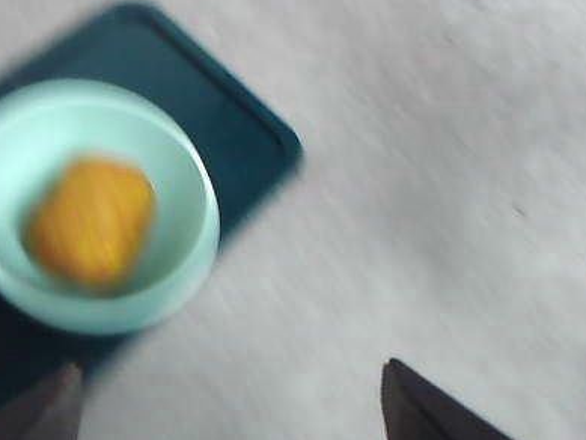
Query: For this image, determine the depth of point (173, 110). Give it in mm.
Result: roughly 433 mm
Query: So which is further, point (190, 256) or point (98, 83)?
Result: point (98, 83)
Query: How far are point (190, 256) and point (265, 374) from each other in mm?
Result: roughly 89 mm
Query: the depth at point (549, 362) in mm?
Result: roughly 452 mm
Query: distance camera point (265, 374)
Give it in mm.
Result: roughly 379 mm
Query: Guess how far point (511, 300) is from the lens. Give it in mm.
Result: roughly 463 mm
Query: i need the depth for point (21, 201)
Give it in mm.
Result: roughly 355 mm
